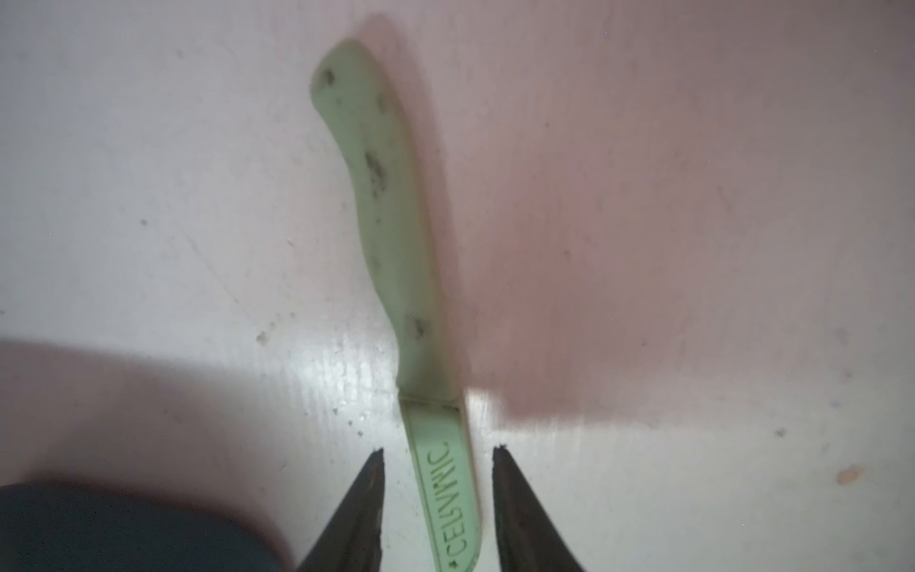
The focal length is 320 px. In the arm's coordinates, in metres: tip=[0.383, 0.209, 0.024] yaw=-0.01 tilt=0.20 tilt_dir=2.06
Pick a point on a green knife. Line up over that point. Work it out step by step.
Green knife: at (357, 104)
Spot straight below the gripper: (449, 449)
Offset right in the image ≈ -0.022 m
Offset up in the image ≈ 0.092 m
Image right, in the arm's axes = (cos(yaw), sin(yaw)) = (cos(-0.01), sin(-0.01)) = (1.000, -0.010)
Image up, in the arm's axes = (-sin(yaw), cos(yaw)) = (0.010, 1.000)
Move = offset right · image right + offset up · image up = -0.022 · (1.000, -0.010) + 0.092 · (0.010, 1.000) = (-0.021, 0.092) m
Goal = tip + move = (0.383, 0.209) + (-0.021, 0.092) = (0.362, 0.301) m
Length of the move = √((-0.021)² + 0.092²) = 0.094 m
Already lined up (within 0.02 m)? 0.094 ≥ 0.02, so no
